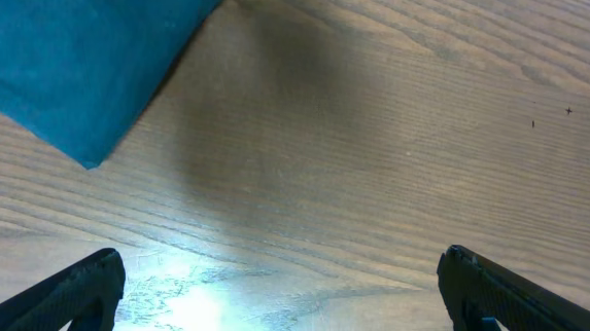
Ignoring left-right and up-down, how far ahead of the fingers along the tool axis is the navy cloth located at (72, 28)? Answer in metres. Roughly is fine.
approximately 0.10 metres

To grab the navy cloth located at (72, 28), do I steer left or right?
left

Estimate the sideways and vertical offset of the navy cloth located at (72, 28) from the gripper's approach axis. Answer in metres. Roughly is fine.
left by 0.10 metres; up by 0.05 metres

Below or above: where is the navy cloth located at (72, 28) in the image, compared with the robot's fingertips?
above

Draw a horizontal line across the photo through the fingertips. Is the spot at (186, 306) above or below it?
below

